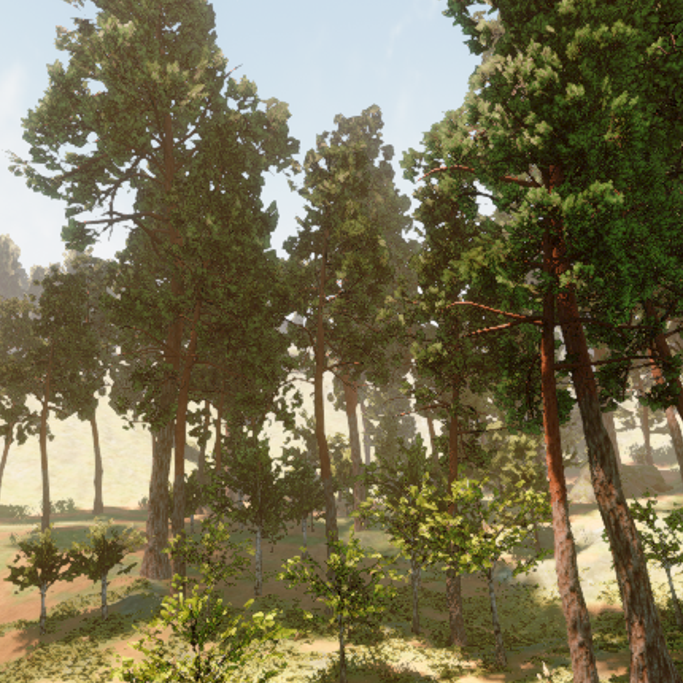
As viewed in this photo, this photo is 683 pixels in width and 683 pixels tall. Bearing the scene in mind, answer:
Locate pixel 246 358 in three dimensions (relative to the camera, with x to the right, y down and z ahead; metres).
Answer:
(-5.59, 1.05, 29.75)

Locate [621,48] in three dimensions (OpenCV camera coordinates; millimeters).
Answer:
(7754, -8089, 14569)

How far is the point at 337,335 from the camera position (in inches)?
1288

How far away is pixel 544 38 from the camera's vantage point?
16.6m

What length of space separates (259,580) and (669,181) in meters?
29.5

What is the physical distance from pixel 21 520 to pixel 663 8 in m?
65.1

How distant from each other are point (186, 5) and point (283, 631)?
153 feet

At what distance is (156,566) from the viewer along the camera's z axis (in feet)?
111

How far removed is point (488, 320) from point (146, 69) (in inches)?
1022

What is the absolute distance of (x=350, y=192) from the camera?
36.3 metres

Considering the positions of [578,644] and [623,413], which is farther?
[623,413]

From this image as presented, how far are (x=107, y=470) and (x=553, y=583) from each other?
6161 cm

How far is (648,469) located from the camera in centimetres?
5553

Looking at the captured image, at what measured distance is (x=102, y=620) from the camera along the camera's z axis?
26581 mm

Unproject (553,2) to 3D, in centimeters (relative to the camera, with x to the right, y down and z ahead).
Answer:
(704, -1125, 1752)

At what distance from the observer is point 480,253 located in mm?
19204

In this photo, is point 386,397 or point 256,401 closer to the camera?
point 256,401

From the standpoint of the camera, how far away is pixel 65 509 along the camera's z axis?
58157 mm

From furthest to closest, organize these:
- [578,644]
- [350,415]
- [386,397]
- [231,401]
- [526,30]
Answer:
1. [386,397]
2. [350,415]
3. [231,401]
4. [526,30]
5. [578,644]

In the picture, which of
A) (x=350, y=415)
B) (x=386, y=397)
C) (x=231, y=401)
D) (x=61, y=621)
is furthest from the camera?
(x=386, y=397)

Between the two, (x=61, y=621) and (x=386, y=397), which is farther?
(x=386, y=397)

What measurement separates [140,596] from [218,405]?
22.4 metres

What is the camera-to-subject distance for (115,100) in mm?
36181
